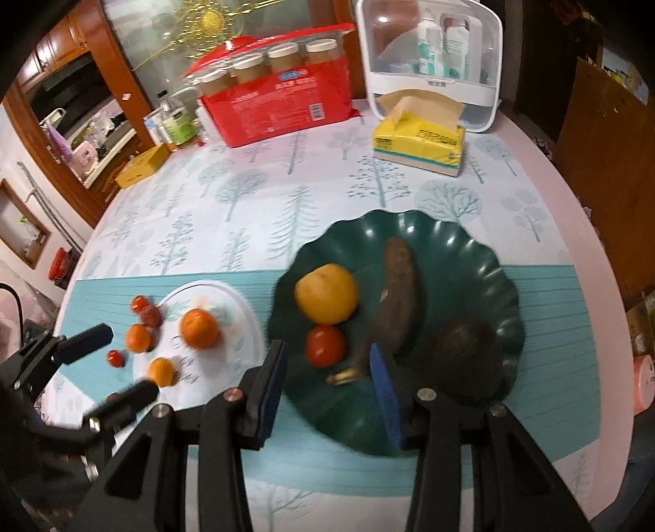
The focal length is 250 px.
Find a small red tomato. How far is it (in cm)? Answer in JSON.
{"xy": [326, 342], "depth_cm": 20.0}
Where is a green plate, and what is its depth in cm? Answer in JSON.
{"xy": [462, 278], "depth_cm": 22.5}
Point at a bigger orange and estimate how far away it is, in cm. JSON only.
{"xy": [199, 329], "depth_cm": 22.5}
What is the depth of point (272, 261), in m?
0.289
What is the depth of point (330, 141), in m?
0.402
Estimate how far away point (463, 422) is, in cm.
6.3
